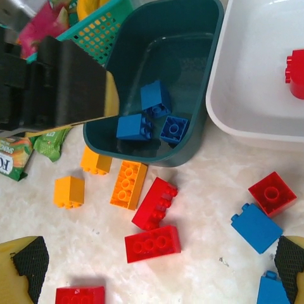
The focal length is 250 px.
To reach the white plastic tray at [256, 69], how far do I go left or right, up or down, forward or back? [cm] A rough figure will do.
right by 13, up by 3 and forward by 28
